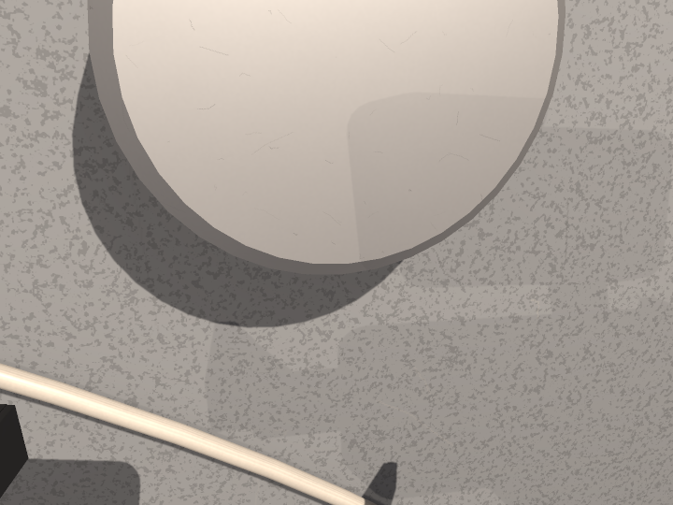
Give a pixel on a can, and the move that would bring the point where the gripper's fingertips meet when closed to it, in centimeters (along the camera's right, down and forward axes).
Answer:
(325, 117), offset (-0.9, -4.7, 2.2)

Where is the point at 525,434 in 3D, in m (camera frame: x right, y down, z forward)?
(0.061, 0.058, 0.195)

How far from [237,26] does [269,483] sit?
0.429 ft

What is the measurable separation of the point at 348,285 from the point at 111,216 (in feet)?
0.199

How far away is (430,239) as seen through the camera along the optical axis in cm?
12.0

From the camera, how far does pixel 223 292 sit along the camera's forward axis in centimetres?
15.1

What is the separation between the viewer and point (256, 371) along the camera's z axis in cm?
16.2

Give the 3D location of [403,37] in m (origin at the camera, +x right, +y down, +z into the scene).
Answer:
(0.011, -0.037, 0.104)

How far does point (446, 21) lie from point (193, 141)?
0.048 meters

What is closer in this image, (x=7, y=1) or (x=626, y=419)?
(x=7, y=1)

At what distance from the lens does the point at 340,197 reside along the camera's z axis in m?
0.112

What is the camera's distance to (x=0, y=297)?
0.455ft

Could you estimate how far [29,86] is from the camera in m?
0.124

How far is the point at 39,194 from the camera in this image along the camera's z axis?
0.434 feet

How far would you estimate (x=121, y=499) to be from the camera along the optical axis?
167mm

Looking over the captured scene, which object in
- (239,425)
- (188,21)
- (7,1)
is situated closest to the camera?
(188,21)

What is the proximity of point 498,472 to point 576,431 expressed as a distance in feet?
0.095

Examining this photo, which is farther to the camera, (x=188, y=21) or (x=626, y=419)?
(x=626, y=419)
